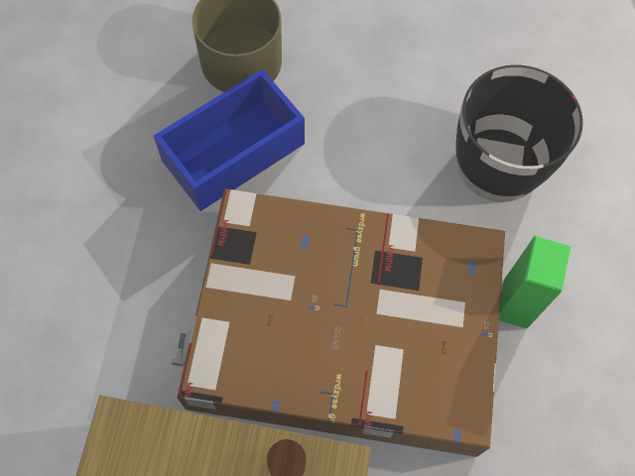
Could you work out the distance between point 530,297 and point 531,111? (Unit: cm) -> 12.5
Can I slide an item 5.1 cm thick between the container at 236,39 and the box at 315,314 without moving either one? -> yes
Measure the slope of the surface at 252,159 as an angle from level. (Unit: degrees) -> 90
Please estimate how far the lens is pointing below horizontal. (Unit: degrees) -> 67
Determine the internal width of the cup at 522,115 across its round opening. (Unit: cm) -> 6.1
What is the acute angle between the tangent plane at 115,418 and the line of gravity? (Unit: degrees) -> 90
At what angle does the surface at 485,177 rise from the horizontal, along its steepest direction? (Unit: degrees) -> 84
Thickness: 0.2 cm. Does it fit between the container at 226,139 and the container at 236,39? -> yes
